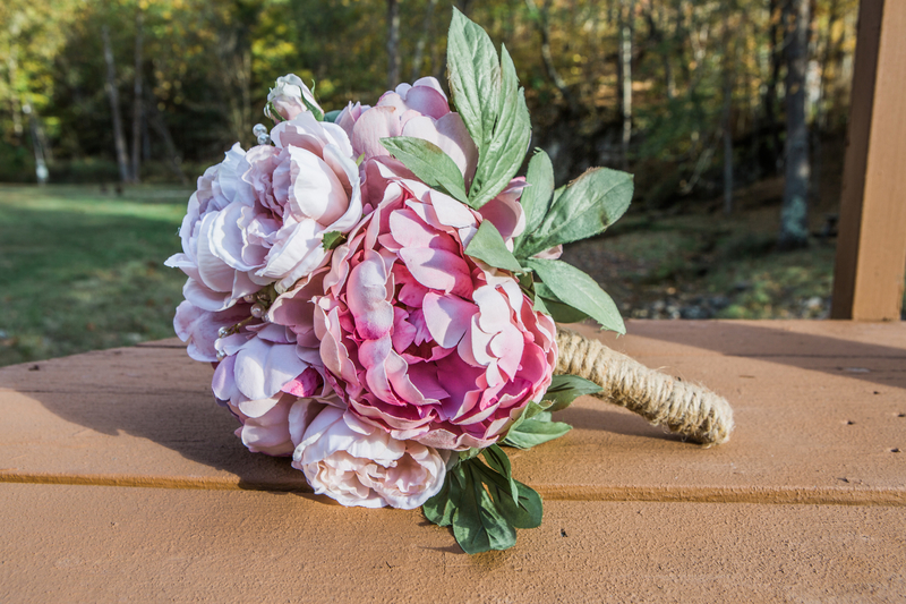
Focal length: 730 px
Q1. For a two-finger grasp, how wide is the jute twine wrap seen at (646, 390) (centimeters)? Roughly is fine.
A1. From the image, the width of the jute twine wrap seen at (646, 390) is estimated at 3 cm.

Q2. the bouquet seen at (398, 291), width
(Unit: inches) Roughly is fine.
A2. The bouquet seen at (398, 291) measures 9 in across.

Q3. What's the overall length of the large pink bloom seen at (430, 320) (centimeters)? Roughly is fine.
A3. At full length, the large pink bloom seen at (430, 320) measures close to 15 cm.

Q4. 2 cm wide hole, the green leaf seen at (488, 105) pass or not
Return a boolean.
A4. false

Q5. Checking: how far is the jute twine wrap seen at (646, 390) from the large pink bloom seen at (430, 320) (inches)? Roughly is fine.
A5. The jute twine wrap seen at (646, 390) and the large pink bloom seen at (430, 320) are 7 in apart.

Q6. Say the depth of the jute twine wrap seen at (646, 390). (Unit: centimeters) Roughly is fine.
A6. Seen from the camera, the jute twine wrap seen at (646, 390) lies at a depth of 46 cm.

